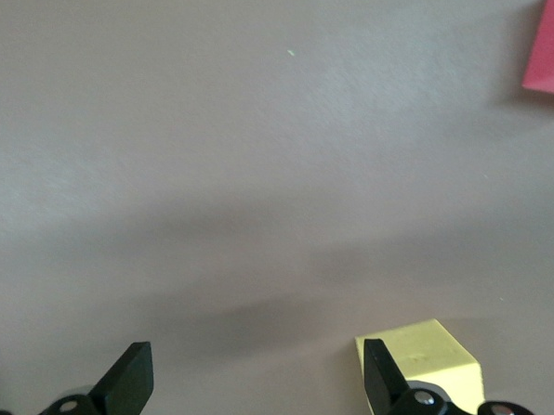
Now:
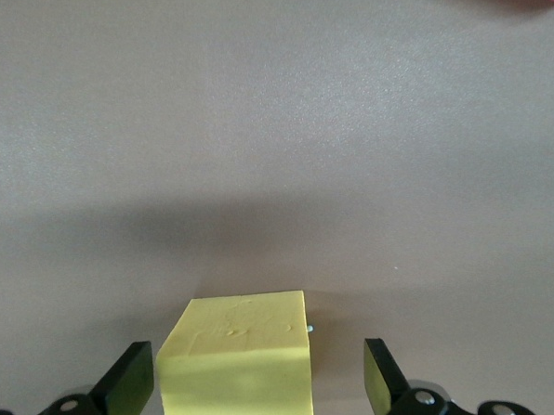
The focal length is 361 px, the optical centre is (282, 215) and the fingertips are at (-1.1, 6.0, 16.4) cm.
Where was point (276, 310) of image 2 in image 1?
[430, 338]
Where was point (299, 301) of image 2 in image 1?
[441, 328]
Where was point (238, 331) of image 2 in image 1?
[418, 358]
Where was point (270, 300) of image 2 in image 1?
[418, 330]
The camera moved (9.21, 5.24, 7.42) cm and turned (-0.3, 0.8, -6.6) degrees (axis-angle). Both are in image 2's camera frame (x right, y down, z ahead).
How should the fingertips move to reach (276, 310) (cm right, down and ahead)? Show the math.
Match in image 1: (430, 338)
Lens distortion: small
With the camera's turn undone = (430, 338) rotated by (0.3, -0.8, 6.6) degrees = (409, 351)
Shift in x = 409 - 276 = 133 px
Pixels from centre = 409 - 282 = 127 px
Depth = (focal length · move right - pixels from centre · move ahead) / shift = (361 · 9.21 - 127 · 7.42) / 133 = (3324.81 - 942.34) / 133 = 2382.47 / 133 = 17.9 cm
Right of the camera = (x - centre x) · depth / focal length = (276 - 282) · 17.9 / 361 = -0.3 cm
Down from the camera = (y - centre y) · depth / focal length = (310 - 215) · 17.9 / 361 = 4.7 cm
From the fingertips = (right, down, depth) - fingertips = (-0.3, 4.7, 17.9) - (-1.1, 6.0, 16.4) = (0.8, -1.3, 1.5) cm
Between the fingers? no
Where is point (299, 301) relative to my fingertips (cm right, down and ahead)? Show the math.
Match in image 1: (441, 328)
Lens distortion: small
With the camera's turn undone = (441, 328) rotated by (0.3, -0.8, 6.6) degrees = (421, 342)
Shift in x = 421 - 299 = 122 px
Pixels from centre = 421 - 282 = 139 px
Depth = (focal length · move right - pixels from centre · move ahead) / shift = (361 · 9.21 - 139 · 7.42) / 122 = (3324.81 - 1031.38) / 122 = 2293.43 / 122 = 18.8 cm
Right of the camera = (x - centre x) · depth / focal length = (299 - 282) · 18.8 / 361 = 0.9 cm
Down from the camera = (y - centre y) · depth / focal length = (301 - 215) · 18.8 / 361 = 4.5 cm
From the fingertips = (right, down, depth) - fingertips = (0.9, 4.5, 18.8) - (-1.1, 6.0, 16.4) = (2.0, -1.5, 2.4) cm
Between the fingers? no
